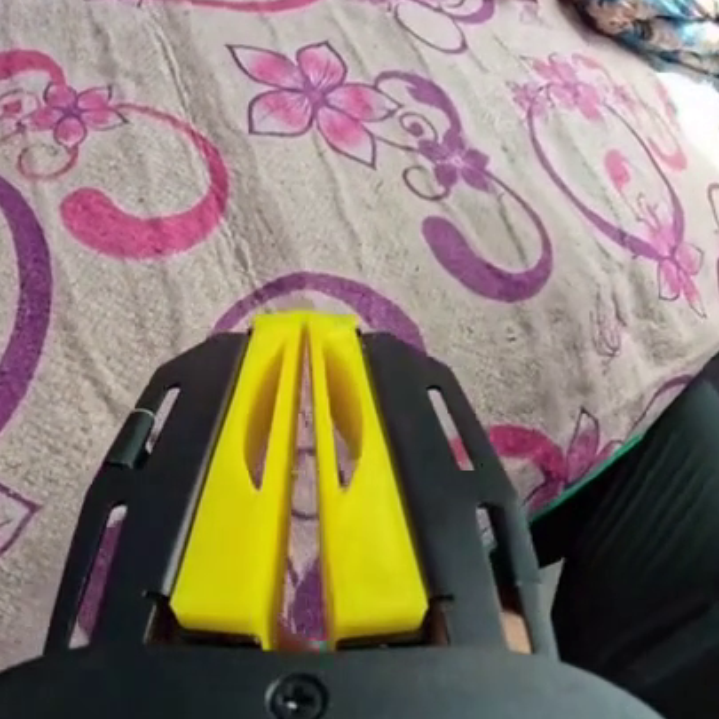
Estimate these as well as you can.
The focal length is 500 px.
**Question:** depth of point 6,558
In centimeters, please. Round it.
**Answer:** About 19 cm.

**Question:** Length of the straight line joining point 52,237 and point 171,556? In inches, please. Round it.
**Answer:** About 10 in.

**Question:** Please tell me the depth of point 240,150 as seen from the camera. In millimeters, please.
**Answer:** About 315 mm.

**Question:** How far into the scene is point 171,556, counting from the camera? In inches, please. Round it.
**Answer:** About 3 in.

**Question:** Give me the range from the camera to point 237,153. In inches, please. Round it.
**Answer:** About 12 in.

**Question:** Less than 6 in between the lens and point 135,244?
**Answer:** No.

